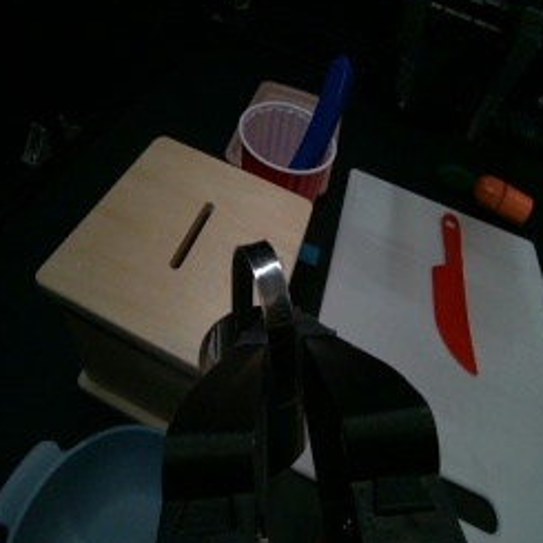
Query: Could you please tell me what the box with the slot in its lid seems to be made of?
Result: It seems to be made of light-coloured wood.
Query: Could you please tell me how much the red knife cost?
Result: I'm afraid the photo doesn't show what the red knife cost, so I can't tell.
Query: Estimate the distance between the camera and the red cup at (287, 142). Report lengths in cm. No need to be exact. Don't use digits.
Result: forty-one centimetres
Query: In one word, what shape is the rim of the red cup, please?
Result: Round
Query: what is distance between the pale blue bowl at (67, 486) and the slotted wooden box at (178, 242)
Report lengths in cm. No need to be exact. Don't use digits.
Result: fourteen centimetres
